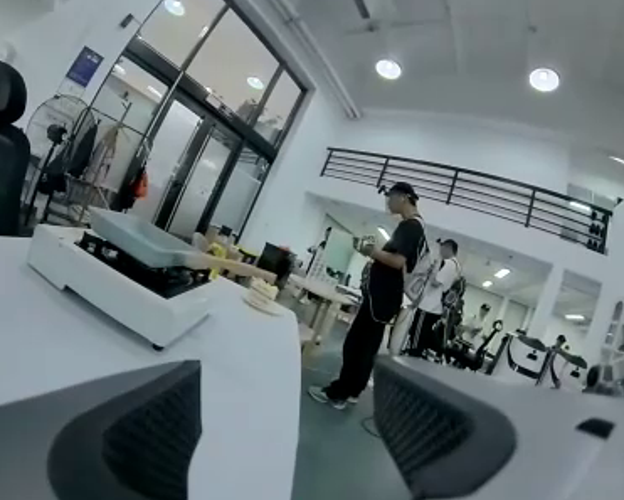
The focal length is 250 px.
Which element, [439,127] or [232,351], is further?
[439,127]

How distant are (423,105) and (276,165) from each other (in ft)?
11.903

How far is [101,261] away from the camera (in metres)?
0.366

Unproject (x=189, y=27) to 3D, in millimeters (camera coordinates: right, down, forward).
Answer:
(-1881, -3522, 2927)

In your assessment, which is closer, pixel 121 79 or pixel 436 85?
pixel 121 79

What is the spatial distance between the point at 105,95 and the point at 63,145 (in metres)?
0.936

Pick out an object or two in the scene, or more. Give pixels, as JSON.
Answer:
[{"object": "pan", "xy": [150, 243]}]

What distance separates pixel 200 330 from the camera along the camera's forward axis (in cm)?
47.2

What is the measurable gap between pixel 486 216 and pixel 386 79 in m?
3.530

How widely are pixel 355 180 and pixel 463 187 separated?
228.9cm

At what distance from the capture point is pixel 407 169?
5144 millimetres

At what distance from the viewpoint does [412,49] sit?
3836 millimetres

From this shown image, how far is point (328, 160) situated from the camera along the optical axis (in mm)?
6178

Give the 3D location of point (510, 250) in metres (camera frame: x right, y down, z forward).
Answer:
(3.506, 0.027, 3.925)

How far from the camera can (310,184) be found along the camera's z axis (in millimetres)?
6161

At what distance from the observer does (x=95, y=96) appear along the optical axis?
7.210 ft

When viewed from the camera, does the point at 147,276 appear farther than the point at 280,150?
No

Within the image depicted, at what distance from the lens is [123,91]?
260.6 cm
